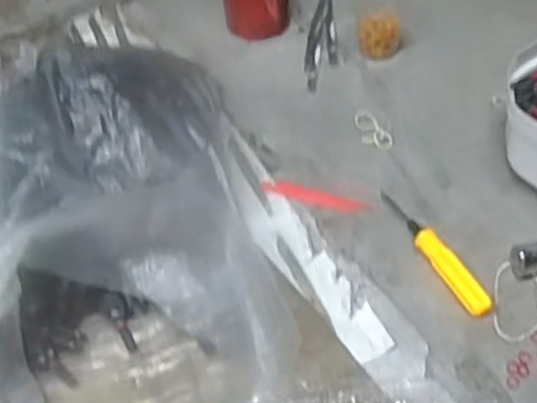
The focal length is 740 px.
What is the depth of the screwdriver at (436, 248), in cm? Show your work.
Edges: (384, 192), (483, 316)
Real span across the line of sight ~ 10.6 cm
Span in pixels = sqrt((483 - 384)**2 + (316 - 192)**2) = 159 px
Distance = focal length * real span / span in pixels = 740 * 10.6 / 159 = 49.3 cm
